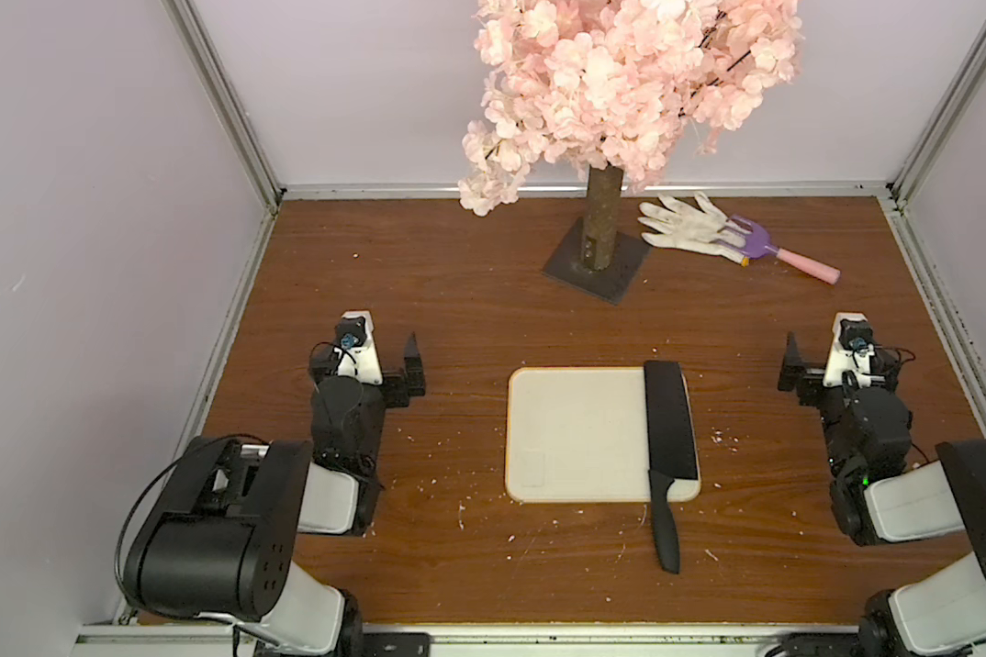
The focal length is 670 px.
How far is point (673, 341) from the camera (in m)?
1.037
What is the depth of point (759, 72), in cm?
71.2
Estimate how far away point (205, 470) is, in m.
0.502
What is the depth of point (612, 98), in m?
0.629
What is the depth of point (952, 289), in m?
1.144
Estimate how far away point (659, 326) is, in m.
1.042
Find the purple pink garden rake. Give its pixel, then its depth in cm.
(758, 244), 113.6 cm
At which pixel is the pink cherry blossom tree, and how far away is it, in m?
(617, 28), 0.617 m
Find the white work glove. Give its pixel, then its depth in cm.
(667, 220), 118.7 cm
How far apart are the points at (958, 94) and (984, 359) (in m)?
0.425
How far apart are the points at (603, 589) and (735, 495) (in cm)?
21.3
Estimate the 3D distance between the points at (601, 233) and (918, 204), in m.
0.640
